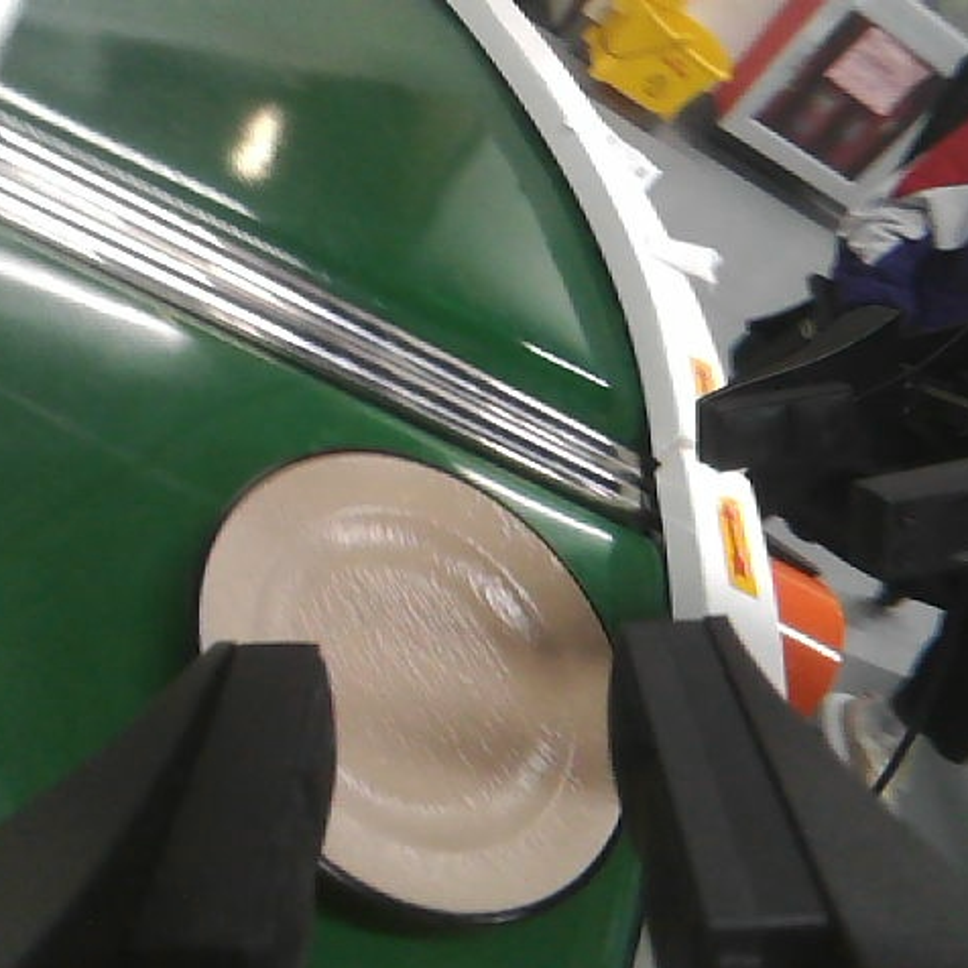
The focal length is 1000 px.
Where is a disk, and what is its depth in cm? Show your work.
Pixel: (413, 674)
Edges: (302, 459), (549, 899)
Apparent size = √((549 − 302)² + (899 − 459)²) = 505 px
Actual size ≈ 22.8 cm
Depth = focal length × actual size / apparent size = 1000 × 22.8 / 505 = 45.1 cm
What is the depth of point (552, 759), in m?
0.469
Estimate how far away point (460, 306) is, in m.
0.730
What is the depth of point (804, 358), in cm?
32.6
